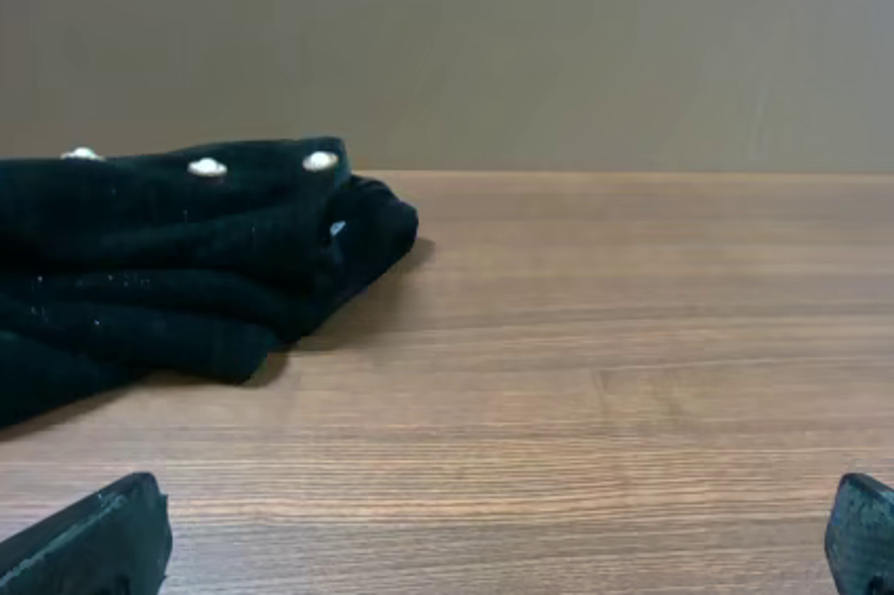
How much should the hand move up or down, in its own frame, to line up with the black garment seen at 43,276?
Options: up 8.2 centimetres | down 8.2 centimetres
down 8.2 centimetres
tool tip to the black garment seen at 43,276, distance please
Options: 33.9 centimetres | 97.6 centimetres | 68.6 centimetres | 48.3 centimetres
33.9 centimetres
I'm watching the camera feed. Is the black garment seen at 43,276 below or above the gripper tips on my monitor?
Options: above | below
above
